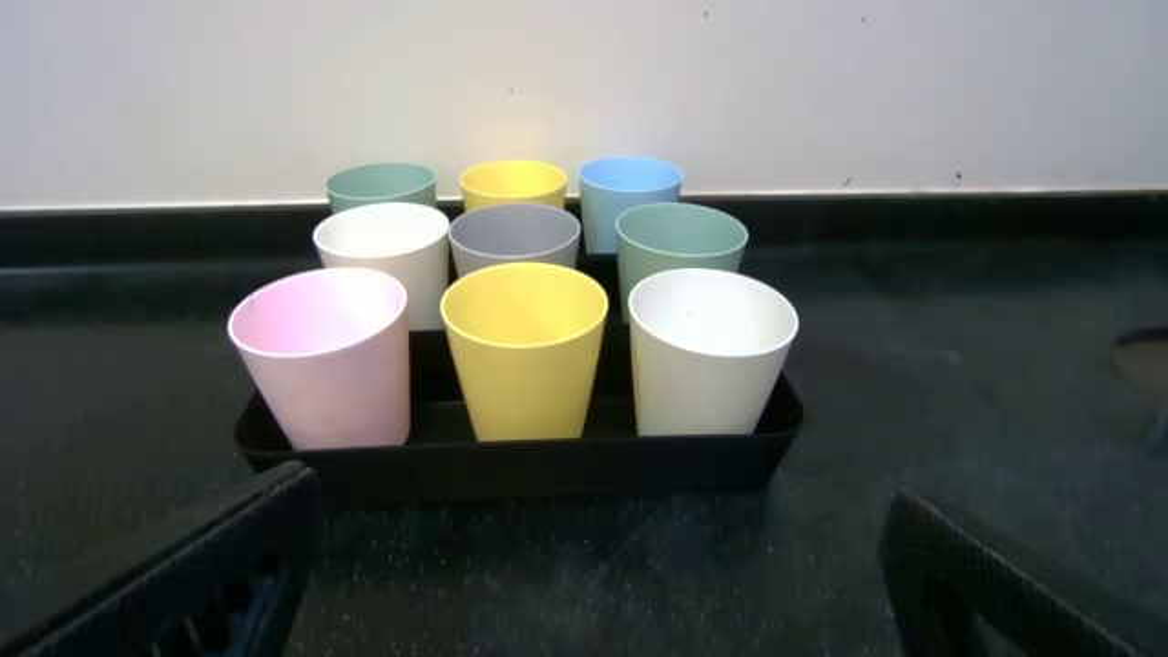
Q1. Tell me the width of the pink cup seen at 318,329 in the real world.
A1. 69 mm

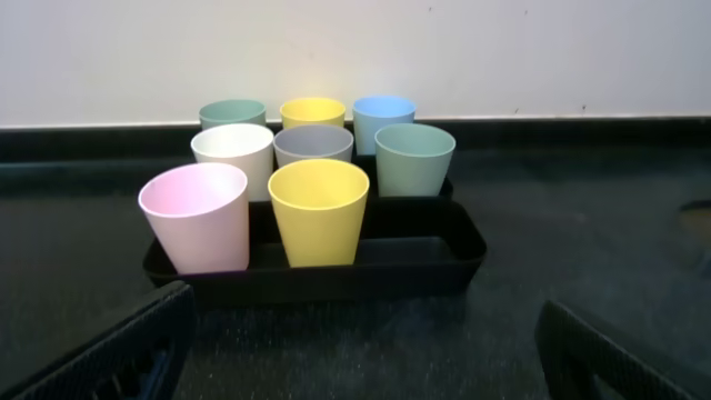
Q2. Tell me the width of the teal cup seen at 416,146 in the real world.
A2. 65 mm

